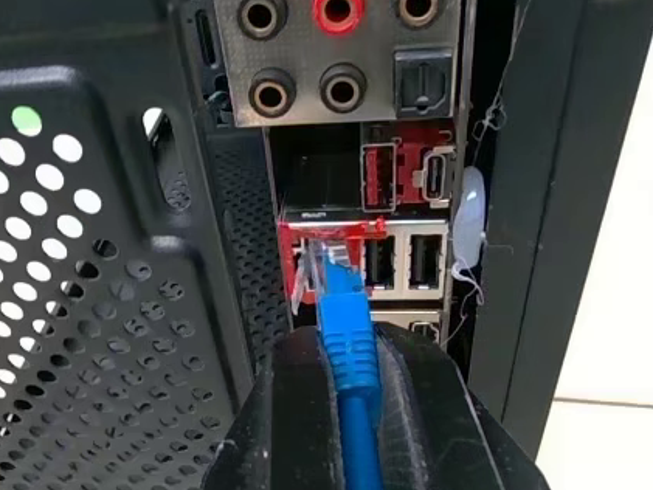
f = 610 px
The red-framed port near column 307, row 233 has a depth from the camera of 12.2 cm.
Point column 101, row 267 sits 12.4 cm from the camera.
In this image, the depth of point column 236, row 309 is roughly 13.3 cm.
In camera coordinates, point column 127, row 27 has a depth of 9.6 cm.
